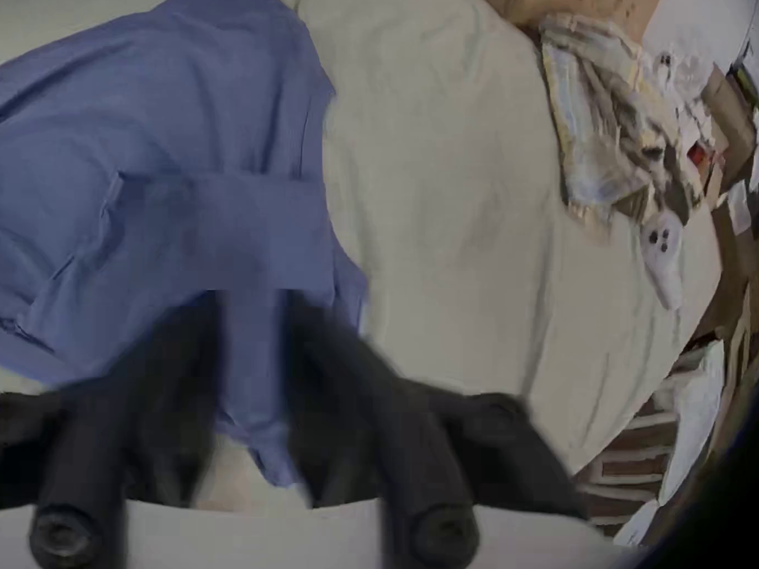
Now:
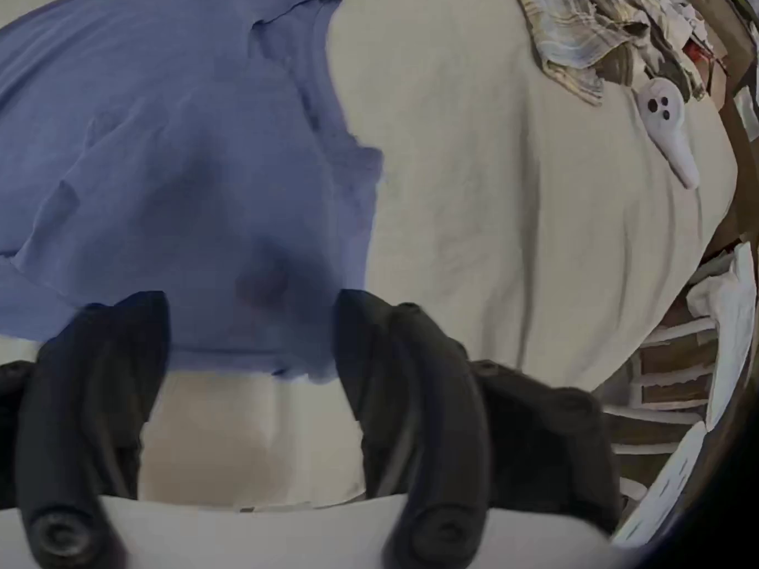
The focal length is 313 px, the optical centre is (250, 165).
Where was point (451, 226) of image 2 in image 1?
[469, 372]
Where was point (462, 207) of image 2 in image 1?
[481, 354]
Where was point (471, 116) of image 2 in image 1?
[501, 263]
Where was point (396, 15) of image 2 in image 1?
[446, 139]
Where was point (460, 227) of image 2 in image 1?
[476, 372]
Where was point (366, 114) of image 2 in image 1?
[413, 259]
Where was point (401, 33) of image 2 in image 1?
[450, 164]
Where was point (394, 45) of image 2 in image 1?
[443, 178]
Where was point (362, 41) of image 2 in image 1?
[414, 170]
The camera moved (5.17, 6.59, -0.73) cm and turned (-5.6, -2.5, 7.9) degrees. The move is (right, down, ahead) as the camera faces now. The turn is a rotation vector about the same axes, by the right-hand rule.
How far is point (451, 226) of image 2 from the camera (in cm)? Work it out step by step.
Same point in image 1: (469, 372)
Lens distortion: too large to triangulate
Depth ≈ 15.8 cm
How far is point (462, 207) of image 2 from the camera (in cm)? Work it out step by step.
Same point in image 1: (481, 354)
Lens distortion: too large to triangulate
Depth ≈ 16.1 cm
